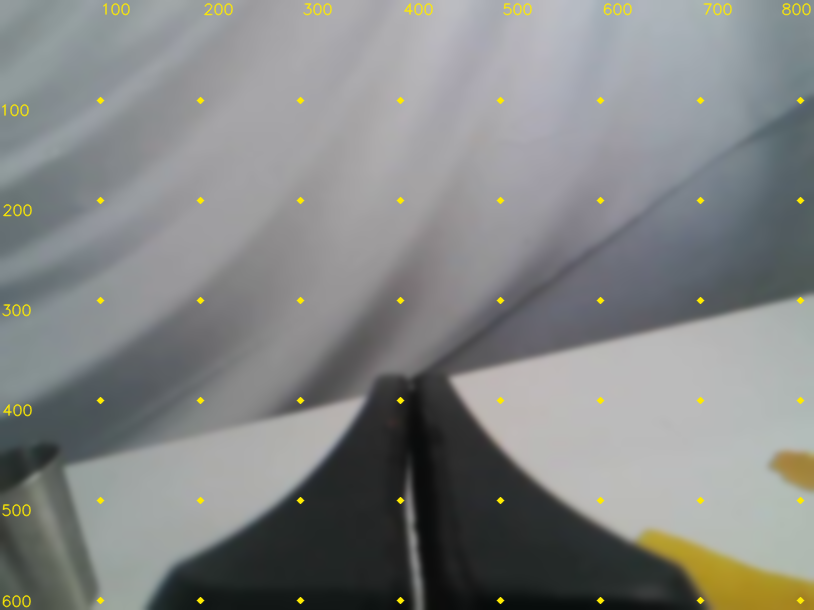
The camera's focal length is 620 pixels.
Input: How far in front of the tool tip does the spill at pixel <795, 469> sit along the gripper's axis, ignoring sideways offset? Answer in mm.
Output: 180 mm
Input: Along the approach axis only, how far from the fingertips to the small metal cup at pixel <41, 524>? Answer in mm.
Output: 159 mm
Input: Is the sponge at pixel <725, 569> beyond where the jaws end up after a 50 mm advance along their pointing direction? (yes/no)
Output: yes
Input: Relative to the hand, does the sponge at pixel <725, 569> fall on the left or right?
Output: right
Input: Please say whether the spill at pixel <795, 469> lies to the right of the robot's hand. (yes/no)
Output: yes
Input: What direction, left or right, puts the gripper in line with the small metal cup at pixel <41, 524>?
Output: left
